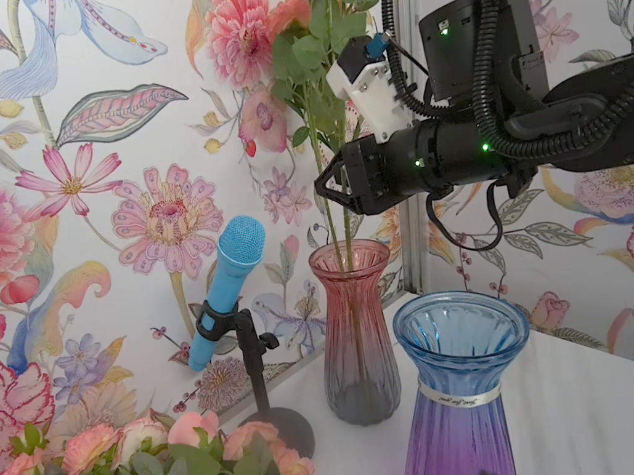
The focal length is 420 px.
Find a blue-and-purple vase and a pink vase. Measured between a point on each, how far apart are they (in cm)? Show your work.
Blue-and-purple vase: pixel (454, 418), depth ≈ 33.7 cm
Pink vase: pixel (358, 329), depth ≈ 51.0 cm
Offset in the image plane ≈ 6.0 cm
Depth offset = 51.0 - 33.7 = 17.3 cm
Straight-line distance = √(offset in the image plane² + depth offset²) = √(6.0² + 17.3²) = 18.3 cm
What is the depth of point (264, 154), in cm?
60.7
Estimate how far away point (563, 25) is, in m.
0.556
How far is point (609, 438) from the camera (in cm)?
47.0
